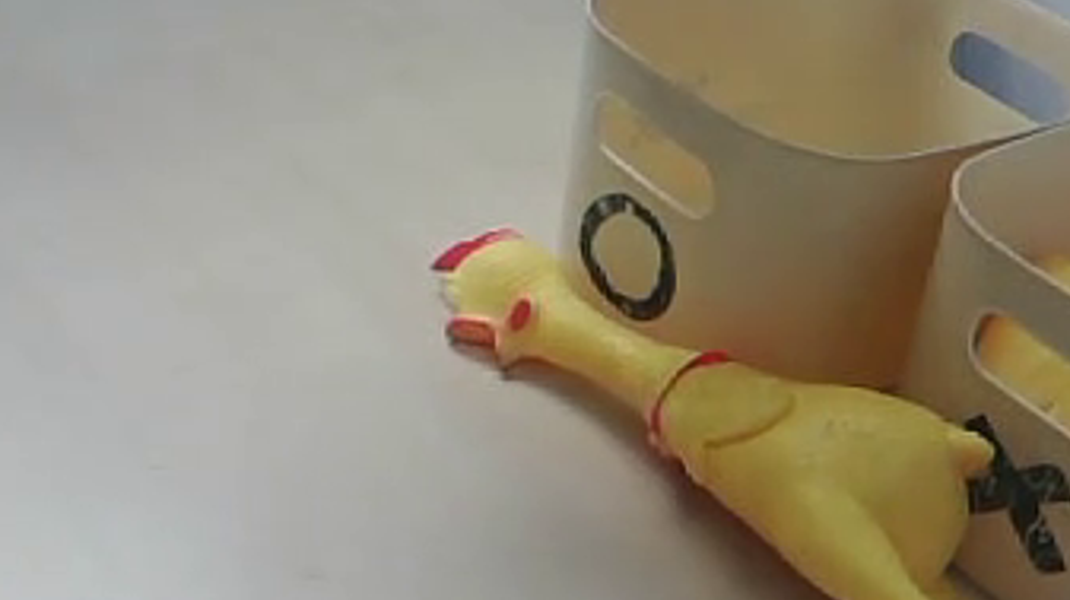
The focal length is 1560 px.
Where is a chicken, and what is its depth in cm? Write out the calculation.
Location: (849, 480)
Endpoints: (782, 554), (891, 398)
Size in pixels = sqrt((891 - 782)**2 + (554 - 398)**2) = 190 px
Real size ~ 7.1 cm
Depth = focal length * real size / size in pixels = 1560 * 7.1 / 190 = 58.3 cm
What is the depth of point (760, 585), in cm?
59.5
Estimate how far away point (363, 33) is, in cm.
94.2
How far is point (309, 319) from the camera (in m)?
0.69
